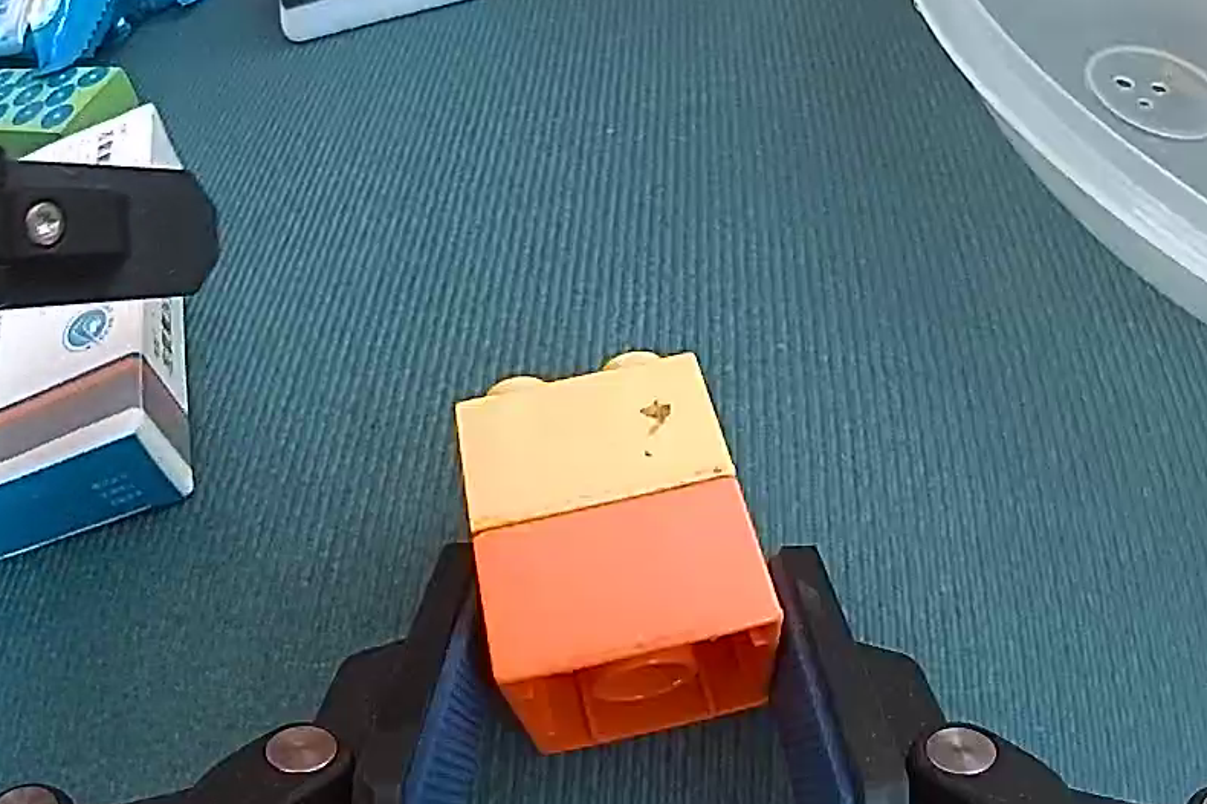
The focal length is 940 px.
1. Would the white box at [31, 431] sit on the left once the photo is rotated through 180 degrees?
No.
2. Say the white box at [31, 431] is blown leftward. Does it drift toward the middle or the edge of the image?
The edge.
